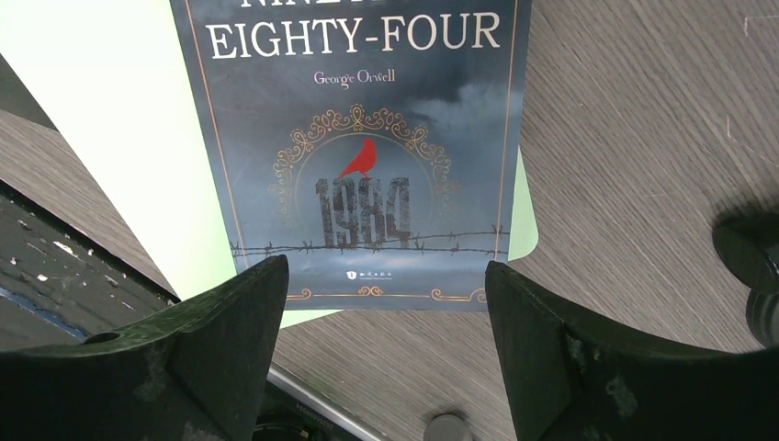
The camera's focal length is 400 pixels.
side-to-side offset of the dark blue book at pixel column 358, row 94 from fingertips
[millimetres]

The lateral move that lines the hand up with the dark blue book at pixel column 358, row 94 is 12 millimetres left.

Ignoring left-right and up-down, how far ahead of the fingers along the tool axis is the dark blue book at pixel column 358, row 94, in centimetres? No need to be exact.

Only counting the approach direction, the dark blue book at pixel column 358, row 94 is forward of the fingertip plane by 7 centimetres.

